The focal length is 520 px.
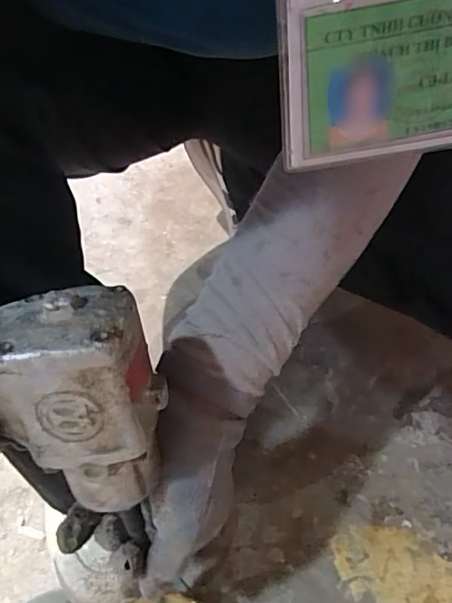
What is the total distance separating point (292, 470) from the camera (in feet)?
1.483

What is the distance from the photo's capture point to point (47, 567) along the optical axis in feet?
1.362

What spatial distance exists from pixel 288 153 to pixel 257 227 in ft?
0.296

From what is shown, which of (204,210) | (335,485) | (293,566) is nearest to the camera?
(293,566)

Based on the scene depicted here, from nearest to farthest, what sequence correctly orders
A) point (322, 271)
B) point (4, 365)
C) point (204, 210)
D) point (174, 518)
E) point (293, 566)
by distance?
point (4, 365)
point (174, 518)
point (322, 271)
point (293, 566)
point (204, 210)

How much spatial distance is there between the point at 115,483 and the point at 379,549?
0.262 meters

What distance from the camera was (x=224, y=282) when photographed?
0.957 feet

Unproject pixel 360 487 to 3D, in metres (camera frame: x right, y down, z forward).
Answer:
(0.116, 0.160, 0.435)

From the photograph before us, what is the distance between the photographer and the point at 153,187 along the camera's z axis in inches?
30.36

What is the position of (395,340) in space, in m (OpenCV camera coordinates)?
(0.181, 0.042, 0.543)

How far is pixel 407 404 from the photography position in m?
0.488

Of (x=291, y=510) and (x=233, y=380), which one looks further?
(x=291, y=510)

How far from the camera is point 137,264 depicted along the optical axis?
2.160 ft

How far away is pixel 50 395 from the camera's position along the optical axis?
0.203 metres

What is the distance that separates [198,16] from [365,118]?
8.8 centimetres

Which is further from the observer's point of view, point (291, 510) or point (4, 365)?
point (291, 510)

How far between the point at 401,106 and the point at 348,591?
34.5 cm

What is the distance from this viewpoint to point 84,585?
366mm

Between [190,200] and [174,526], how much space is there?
54.8 centimetres

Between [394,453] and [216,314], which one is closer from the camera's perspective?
[216,314]

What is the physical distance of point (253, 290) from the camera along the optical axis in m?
0.283

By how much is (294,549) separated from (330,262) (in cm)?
24.8

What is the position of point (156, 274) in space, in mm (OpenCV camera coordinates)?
(-84, -32, 638)
